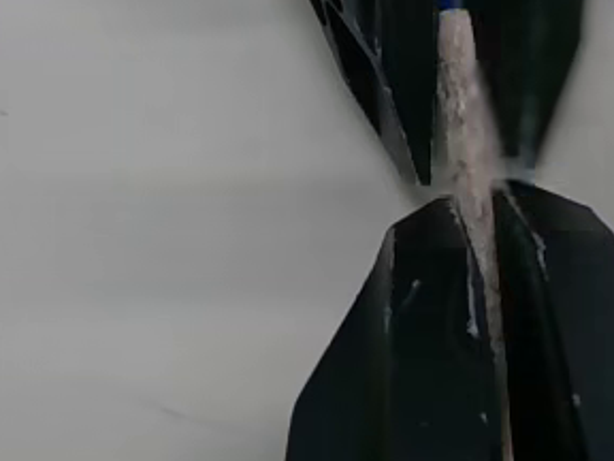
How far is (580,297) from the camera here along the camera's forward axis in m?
0.069

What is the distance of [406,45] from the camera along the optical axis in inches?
4.12

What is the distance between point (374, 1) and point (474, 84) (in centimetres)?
1.7

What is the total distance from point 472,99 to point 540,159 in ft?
0.062

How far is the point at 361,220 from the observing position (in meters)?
0.117

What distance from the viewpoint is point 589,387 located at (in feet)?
0.204

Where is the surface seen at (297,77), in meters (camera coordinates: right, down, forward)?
(-0.001, -0.023, 0.124)

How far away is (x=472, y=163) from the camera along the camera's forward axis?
106 mm

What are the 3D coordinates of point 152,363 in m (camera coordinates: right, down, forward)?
(-0.019, 0.017, 0.111)

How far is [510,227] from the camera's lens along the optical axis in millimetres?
87

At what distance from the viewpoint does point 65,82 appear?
0.125 m

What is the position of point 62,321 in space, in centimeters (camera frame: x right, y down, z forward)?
(-3.1, 1.1, 11.3)

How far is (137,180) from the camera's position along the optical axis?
11.9 cm

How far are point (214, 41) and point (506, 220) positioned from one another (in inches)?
2.28

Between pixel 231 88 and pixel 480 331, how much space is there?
0.068 meters

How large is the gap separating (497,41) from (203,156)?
1.74 inches

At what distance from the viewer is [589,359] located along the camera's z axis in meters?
0.064
